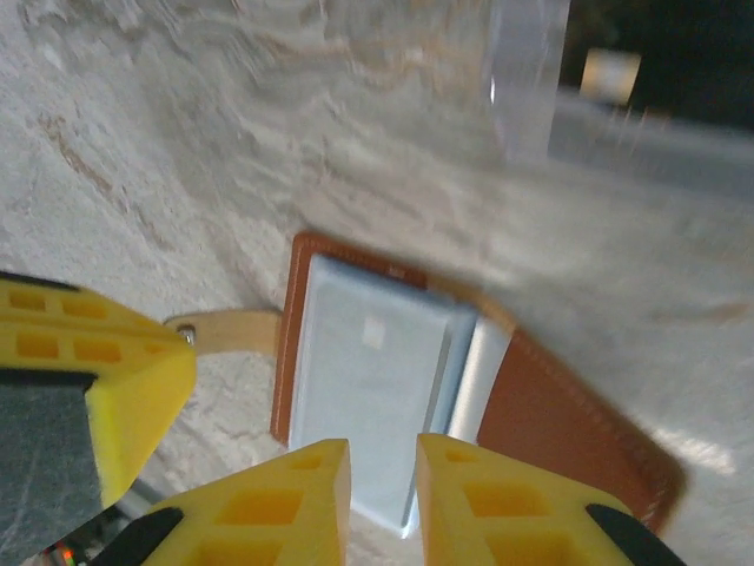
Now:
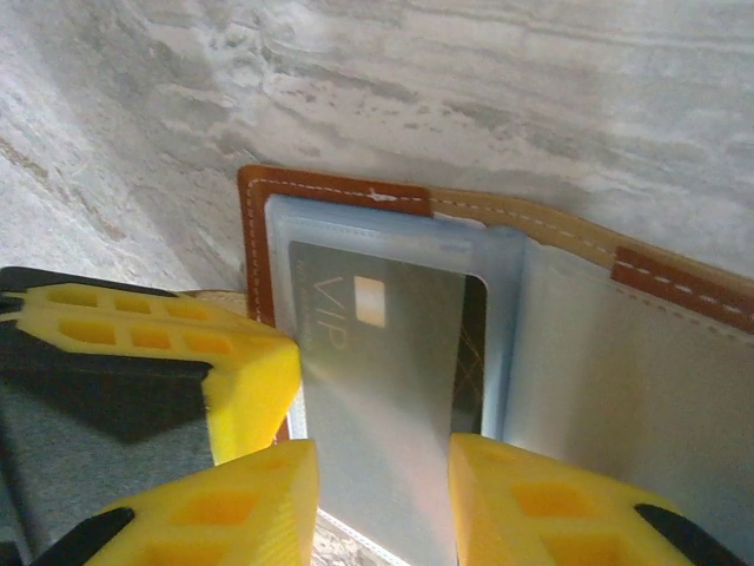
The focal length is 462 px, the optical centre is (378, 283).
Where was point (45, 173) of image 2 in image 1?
[109, 187]
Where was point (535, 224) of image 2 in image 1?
[476, 302]
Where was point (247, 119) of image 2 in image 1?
[303, 197]
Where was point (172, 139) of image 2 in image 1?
[239, 194]
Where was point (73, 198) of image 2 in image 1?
[131, 211]
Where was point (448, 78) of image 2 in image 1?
[440, 211]
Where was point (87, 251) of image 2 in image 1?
[131, 253]
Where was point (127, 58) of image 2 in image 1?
[217, 132]
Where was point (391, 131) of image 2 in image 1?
[401, 230]
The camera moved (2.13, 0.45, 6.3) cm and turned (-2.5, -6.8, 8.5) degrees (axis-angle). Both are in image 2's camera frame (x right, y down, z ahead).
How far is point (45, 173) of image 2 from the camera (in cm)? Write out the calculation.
Same point in image 1: (109, 187)
Lens distortion: small
Corrected for the turn = (109, 187) rotated by (2.5, 6.8, -8.5) degrees = (164, 207)
Shift in x = 164 - 45 = 119 px
Pixels from centre = 164 - 378 = -214 px
Depth = (focal length * move right - pixels from centre * move ahead) / shift = (462 * 2.13 - (-214) * 6.3) / 119 = (984.06 - (-1348.2)) / 119 = 2332.26 / 119 = 19.6 cm
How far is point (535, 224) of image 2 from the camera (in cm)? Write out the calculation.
Same point in image 1: (476, 302)
Lens distortion: small
Corrected for the turn = (476, 302) rotated by (2.5, 6.8, -8.5) degrees = (535, 263)
Shift in y = 263 - 224 = 39 px
Pixels from centre = 263 - 283 = -20 px
Depth = (focal length * move down - pixels from centre * move ahead) / shift = (462 * 0.45 - (-20) * 6.3) / 39 = (207.9 - (-126)) / 39 = 333.9 / 39 = 8.6 cm
